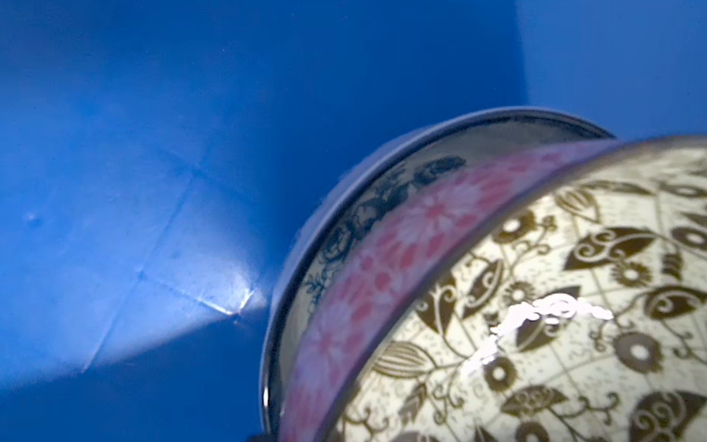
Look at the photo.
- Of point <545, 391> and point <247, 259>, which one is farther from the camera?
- Point <247, 259>.
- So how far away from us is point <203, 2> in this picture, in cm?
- 14.6 cm.
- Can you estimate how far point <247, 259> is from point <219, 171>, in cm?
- 3.0 cm.
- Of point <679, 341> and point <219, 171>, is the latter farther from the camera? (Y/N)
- Y.
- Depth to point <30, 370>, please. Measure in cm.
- 16.0 cm.
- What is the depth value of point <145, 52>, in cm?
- 14.4 cm.
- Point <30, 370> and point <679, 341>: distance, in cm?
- 17.9 cm.
